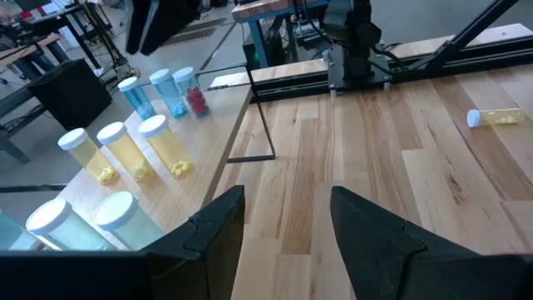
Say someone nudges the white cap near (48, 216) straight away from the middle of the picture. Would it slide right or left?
left
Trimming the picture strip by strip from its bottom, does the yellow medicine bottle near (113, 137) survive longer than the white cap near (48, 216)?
yes
